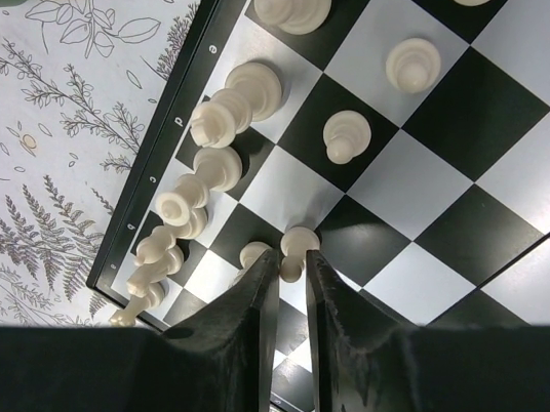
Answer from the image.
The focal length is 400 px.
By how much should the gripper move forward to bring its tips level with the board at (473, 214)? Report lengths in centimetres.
0.8 centimetres
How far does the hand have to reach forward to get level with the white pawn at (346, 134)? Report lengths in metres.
0.021 metres
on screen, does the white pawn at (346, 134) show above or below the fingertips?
above
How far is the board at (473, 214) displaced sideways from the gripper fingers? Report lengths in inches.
right 2.6 inches
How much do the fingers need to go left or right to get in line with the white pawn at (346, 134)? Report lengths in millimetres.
right 19 millimetres
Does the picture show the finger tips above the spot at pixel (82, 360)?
yes
